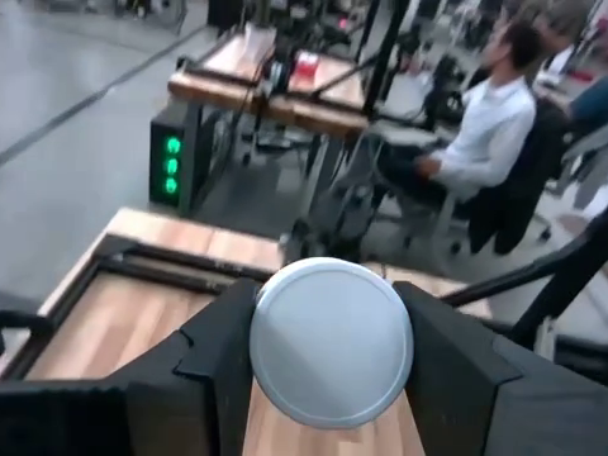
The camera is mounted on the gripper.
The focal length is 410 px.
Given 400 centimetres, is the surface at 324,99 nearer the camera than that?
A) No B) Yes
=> B
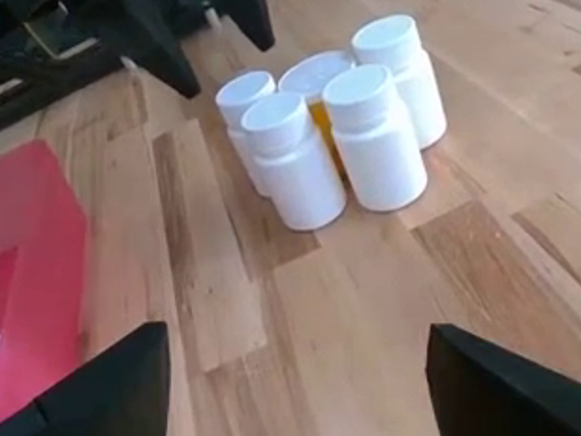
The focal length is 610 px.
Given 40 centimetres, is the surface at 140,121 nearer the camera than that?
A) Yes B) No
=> B
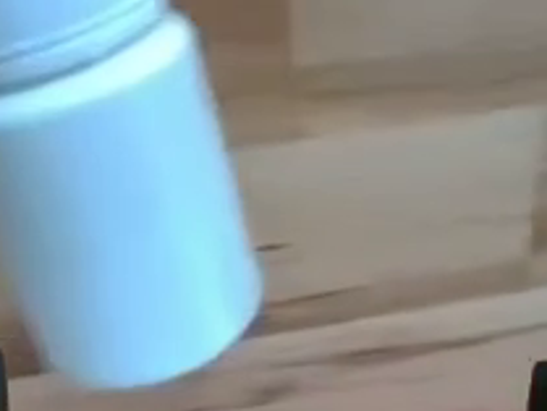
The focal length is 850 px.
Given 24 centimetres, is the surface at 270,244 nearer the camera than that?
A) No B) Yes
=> B
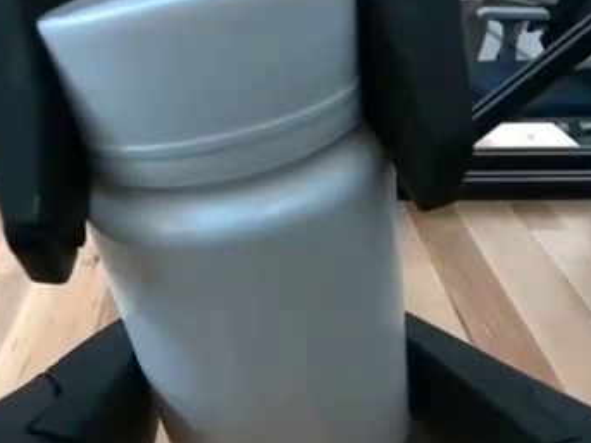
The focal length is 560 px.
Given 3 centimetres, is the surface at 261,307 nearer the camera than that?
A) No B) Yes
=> A
